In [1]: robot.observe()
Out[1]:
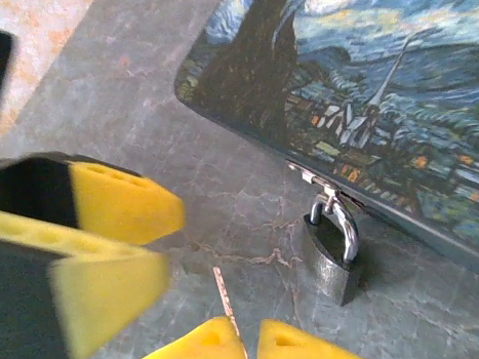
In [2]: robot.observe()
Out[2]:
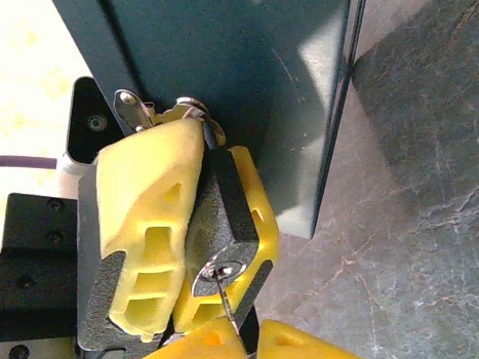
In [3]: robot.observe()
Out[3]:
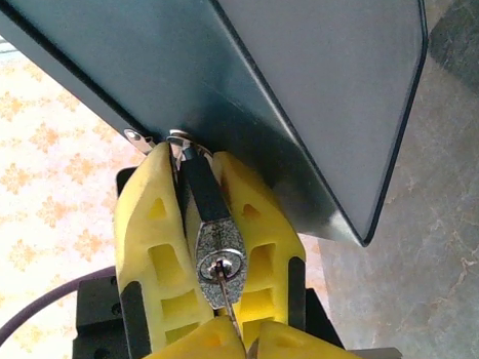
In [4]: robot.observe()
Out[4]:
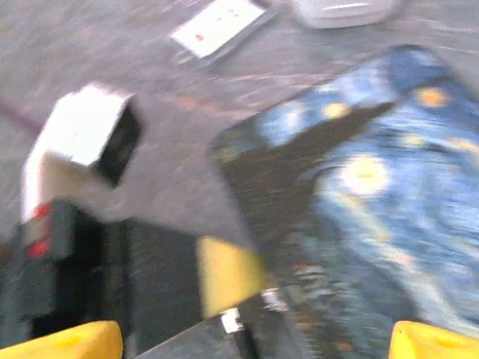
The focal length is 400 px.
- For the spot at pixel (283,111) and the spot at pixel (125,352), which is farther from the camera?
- the spot at pixel (283,111)
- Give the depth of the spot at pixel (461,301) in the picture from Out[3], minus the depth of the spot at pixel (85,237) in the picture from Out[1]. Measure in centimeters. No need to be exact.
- 8 cm
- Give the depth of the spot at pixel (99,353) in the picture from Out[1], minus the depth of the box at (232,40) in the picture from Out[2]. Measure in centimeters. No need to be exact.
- 16 cm
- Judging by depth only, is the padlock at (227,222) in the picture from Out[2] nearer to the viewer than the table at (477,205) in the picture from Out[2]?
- yes
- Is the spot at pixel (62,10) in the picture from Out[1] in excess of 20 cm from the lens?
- yes
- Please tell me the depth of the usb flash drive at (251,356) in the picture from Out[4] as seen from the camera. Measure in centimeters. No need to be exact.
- 18 cm
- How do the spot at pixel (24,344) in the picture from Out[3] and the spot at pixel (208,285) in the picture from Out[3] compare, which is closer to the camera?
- the spot at pixel (208,285) in the picture from Out[3]
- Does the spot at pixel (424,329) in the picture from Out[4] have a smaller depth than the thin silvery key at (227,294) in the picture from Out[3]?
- yes
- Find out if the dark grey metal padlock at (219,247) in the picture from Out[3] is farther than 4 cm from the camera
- yes
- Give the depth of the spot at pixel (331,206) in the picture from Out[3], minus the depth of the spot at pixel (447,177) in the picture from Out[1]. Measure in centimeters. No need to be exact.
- 4 cm
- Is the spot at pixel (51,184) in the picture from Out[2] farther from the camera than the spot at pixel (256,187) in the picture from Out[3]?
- yes
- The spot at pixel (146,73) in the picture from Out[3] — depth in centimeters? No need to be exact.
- 10 cm
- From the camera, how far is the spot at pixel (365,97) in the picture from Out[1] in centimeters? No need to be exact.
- 11 cm
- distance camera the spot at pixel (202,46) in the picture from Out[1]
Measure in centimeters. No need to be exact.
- 18 cm
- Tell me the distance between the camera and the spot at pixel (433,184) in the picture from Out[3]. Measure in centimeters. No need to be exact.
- 23 cm
